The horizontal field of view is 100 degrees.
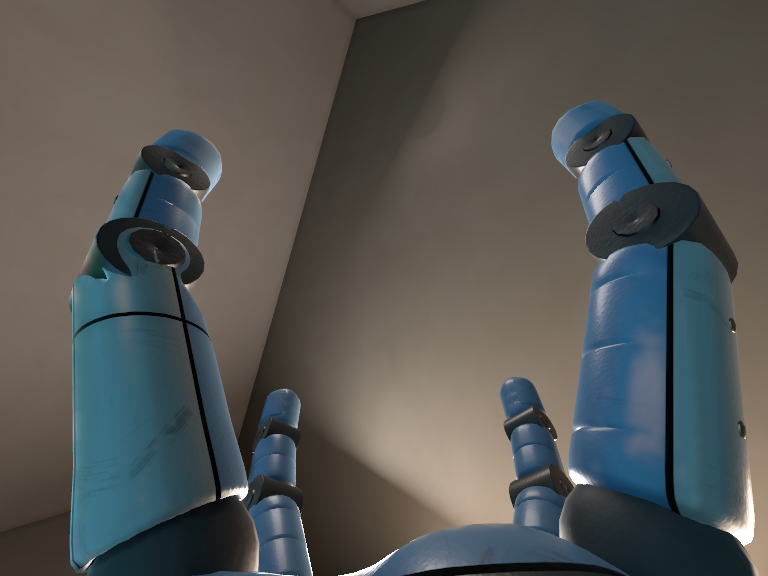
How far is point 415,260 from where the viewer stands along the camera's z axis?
5.668 ft

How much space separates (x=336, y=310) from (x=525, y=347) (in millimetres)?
1220

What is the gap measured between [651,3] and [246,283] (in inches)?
100.05

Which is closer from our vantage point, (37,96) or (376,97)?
(37,96)

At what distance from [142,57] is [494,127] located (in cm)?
176.7

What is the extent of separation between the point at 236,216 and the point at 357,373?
1.334 m

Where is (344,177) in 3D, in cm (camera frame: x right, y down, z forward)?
(-26.7, -74.6, 219.8)

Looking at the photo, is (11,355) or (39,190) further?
(11,355)

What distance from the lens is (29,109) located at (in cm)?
145.6

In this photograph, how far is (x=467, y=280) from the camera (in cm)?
151.0

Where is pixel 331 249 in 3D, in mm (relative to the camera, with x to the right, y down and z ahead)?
(-360, -264, 2235)

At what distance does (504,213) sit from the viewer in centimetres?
141.3

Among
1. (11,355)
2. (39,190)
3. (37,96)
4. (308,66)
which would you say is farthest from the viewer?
(308,66)

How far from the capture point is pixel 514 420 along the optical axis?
0.487 ft

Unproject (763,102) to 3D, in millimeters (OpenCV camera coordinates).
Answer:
(1071, -524, 919)

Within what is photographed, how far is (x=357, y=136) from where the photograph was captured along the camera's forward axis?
2137 mm

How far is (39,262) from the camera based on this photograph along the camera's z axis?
1.664m

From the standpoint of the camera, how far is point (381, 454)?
1.786m

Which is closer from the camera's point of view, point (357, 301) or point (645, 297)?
point (645, 297)

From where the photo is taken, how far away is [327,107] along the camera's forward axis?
234.5cm

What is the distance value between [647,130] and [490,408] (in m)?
1.167

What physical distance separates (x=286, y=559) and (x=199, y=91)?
2.330m

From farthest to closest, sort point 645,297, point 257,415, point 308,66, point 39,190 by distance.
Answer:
point 257,415 → point 308,66 → point 39,190 → point 645,297
